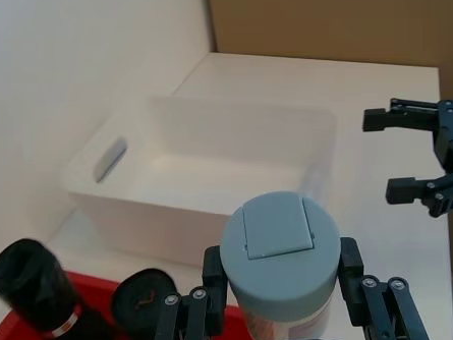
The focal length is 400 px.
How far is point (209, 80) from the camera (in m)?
0.836
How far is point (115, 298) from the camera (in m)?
0.276
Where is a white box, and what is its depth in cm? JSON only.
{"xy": [160, 178], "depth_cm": 60.0}
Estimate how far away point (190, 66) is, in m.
0.870
